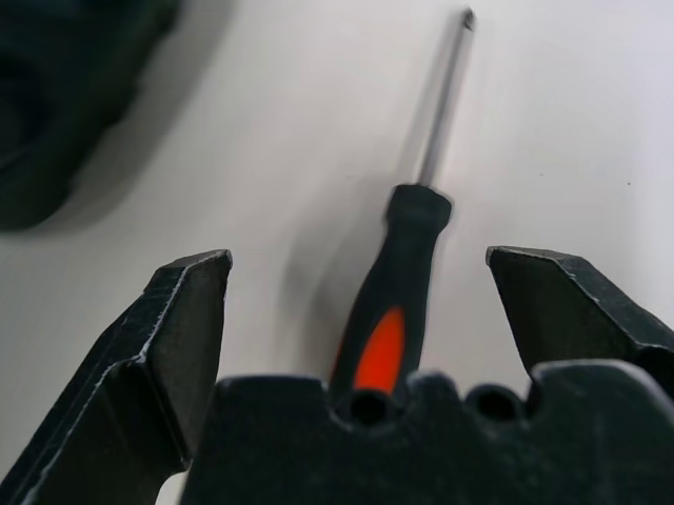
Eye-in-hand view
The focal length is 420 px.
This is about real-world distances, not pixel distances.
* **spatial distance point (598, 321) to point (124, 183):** 14.3 centimetres.
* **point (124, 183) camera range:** 14.4 centimetres.
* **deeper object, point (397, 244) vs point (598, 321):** Point (397, 244).
